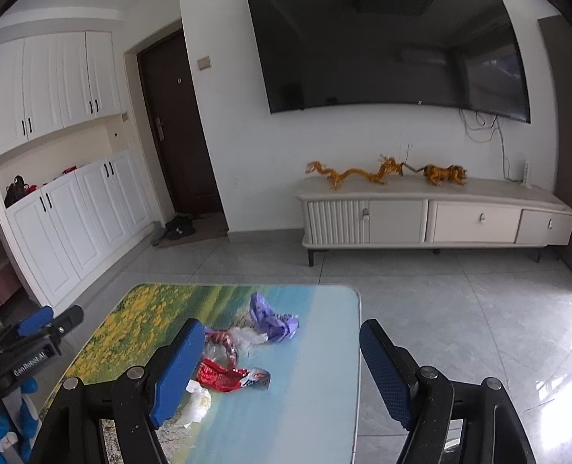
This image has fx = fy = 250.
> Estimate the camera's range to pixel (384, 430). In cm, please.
49.8
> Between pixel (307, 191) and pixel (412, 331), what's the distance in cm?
78.4
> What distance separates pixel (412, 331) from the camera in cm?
81.3
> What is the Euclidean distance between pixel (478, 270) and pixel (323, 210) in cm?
91.2
